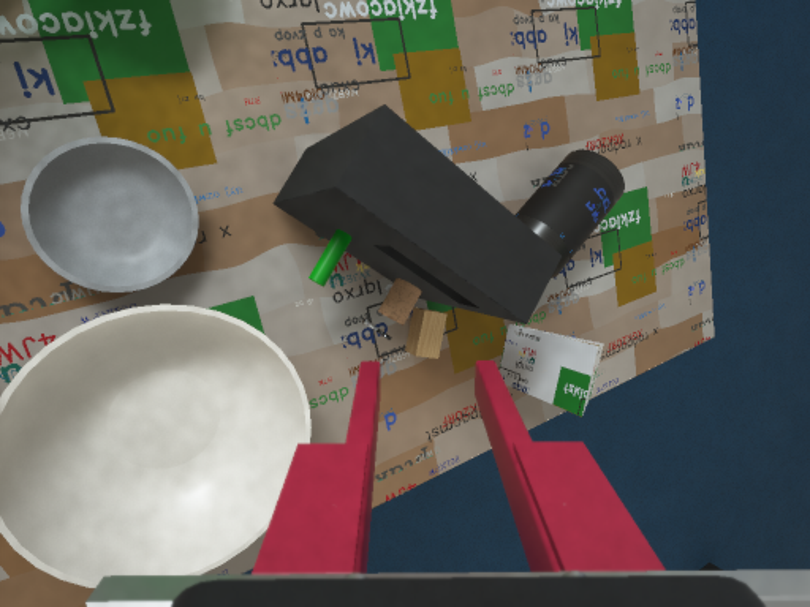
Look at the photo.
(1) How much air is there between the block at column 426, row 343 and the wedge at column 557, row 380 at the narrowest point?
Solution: About 2.8 inches
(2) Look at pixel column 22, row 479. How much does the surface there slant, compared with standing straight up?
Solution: About 28°
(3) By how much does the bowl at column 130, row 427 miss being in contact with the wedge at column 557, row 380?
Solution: About 6.7 inches
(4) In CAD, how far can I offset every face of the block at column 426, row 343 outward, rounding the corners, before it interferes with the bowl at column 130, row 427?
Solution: About 3.7 inches
